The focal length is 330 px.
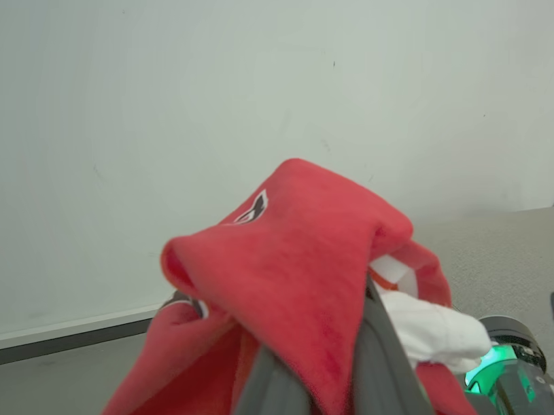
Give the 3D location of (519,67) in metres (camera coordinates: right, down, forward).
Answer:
(0.692, -0.406, 0.868)

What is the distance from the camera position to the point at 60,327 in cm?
66.3

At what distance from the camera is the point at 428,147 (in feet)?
2.879

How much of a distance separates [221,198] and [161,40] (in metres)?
0.291

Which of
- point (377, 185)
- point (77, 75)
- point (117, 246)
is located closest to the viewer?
point (77, 75)

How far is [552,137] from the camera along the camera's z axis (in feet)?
3.671

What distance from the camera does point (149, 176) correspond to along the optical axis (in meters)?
0.614

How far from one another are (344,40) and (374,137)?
0.234 metres

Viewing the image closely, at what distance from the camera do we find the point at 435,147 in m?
0.889

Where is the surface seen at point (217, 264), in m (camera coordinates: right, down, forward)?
(-0.015, 0.015, 0.089)

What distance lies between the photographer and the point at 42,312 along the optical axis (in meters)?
0.642

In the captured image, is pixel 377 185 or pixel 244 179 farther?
pixel 377 185

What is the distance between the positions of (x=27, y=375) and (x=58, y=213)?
33.1cm

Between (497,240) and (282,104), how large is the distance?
1.613 ft

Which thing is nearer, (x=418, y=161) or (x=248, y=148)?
(x=248, y=148)

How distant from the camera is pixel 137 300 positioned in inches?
28.19

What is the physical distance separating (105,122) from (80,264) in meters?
0.263

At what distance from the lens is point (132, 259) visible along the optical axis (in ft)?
2.198

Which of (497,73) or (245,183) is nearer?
(245,183)

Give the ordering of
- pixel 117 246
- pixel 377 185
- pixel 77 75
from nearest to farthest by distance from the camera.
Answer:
pixel 77 75 < pixel 117 246 < pixel 377 185

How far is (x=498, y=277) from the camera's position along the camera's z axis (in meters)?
0.484

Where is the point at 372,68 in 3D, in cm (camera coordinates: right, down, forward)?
(20.6, -29.9, 70.0)

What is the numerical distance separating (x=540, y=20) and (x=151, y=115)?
100.6 centimetres
